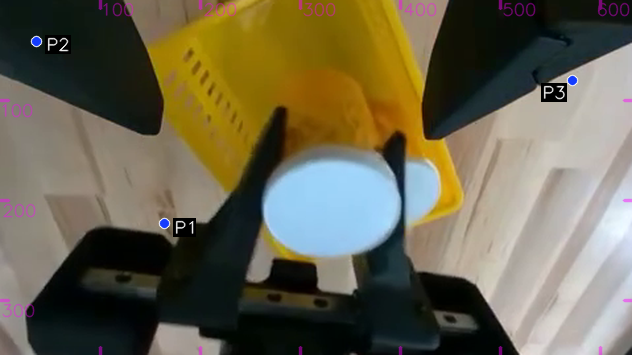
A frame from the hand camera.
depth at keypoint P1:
31.8 centimeters.
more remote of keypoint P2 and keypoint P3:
Keypoint P3.
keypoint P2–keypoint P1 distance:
26.4 centimeters.
